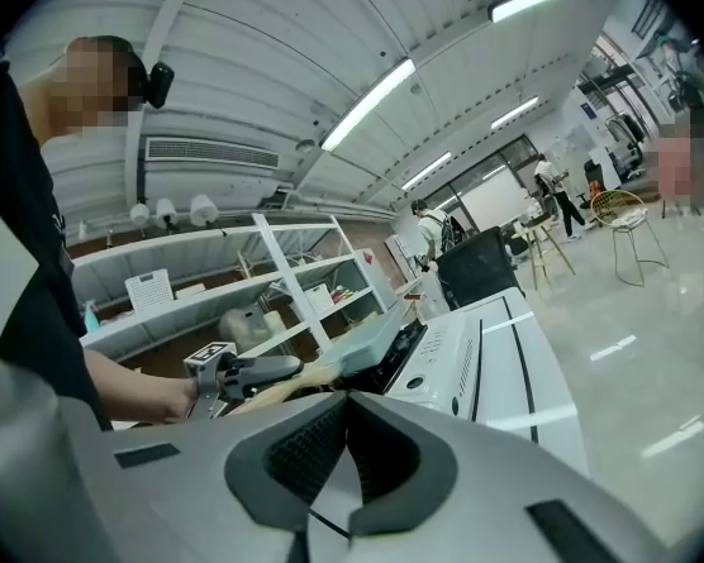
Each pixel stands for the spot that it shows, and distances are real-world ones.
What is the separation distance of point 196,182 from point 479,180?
17.101ft

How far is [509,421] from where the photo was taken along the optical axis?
0.155 m

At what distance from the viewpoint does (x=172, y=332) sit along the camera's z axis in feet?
3.505

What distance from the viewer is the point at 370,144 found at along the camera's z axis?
2.616 meters

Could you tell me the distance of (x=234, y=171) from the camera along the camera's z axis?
5.152 ft

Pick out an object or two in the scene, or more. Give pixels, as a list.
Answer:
- pan (369, 335)

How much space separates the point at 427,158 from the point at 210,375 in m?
4.564

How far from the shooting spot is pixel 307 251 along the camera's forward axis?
246.0 centimetres

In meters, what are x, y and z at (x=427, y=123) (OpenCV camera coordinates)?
(1.230, -2.616, 2.572)

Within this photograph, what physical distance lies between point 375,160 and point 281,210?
1900 millimetres

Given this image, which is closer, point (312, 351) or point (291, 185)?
point (312, 351)

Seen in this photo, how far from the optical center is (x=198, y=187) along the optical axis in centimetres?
137.8

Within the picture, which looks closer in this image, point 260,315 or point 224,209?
point 260,315

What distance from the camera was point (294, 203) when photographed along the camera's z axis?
2.495 meters

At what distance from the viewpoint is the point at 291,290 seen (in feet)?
4.487

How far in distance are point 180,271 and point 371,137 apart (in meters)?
2.878

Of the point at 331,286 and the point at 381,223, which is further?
the point at 381,223

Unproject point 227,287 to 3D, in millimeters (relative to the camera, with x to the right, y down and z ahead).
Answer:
(-748, 30, 1032)
